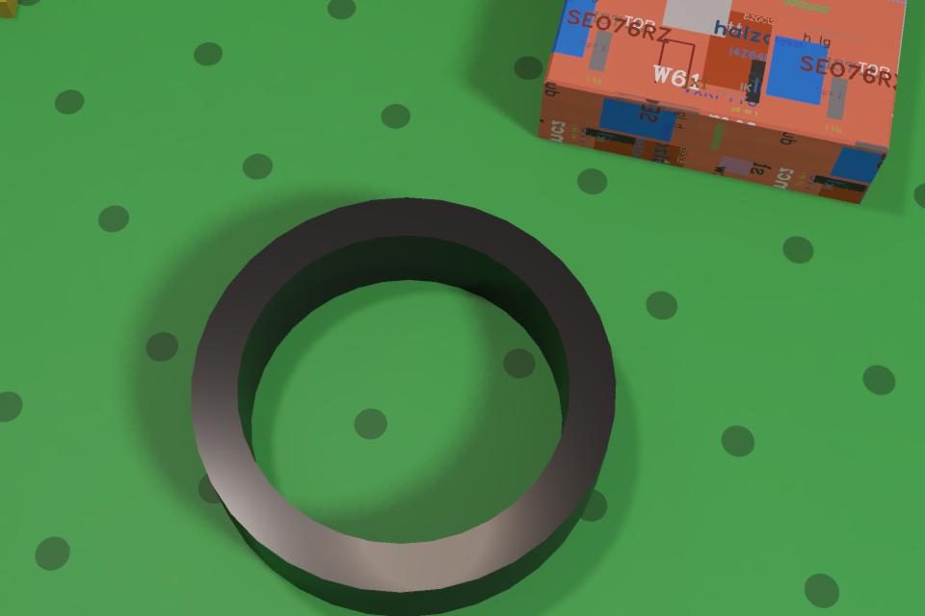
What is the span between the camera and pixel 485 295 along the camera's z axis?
1.113 feet

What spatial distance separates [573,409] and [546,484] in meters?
0.019

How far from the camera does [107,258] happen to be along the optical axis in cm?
34.5

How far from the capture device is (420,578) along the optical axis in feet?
0.936

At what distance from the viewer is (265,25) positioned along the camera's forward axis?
0.377m

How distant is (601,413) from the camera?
30.2cm

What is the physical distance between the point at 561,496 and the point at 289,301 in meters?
0.083

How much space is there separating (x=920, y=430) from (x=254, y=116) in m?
0.191

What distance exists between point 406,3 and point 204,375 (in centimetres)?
13.5

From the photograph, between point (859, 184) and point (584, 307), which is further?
point (859, 184)

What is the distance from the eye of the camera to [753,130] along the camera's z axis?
0.335 meters

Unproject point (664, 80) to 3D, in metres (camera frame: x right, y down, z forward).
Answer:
(0.051, -0.058, 0.337)

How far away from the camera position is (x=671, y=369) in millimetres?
333

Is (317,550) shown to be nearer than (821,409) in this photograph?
Yes

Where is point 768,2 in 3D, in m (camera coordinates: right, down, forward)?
(0.080, -0.080, 0.348)

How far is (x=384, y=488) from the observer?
0.319m

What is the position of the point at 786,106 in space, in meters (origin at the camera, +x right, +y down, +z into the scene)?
(0.081, -0.051, 0.334)

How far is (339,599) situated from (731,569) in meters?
0.091

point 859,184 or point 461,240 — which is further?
point 859,184

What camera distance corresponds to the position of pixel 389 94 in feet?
1.205

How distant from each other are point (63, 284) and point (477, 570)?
13.5 centimetres

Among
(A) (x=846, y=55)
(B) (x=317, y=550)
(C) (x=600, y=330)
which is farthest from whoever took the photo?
(A) (x=846, y=55)

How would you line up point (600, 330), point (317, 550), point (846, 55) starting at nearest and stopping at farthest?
1. point (317, 550)
2. point (600, 330)
3. point (846, 55)
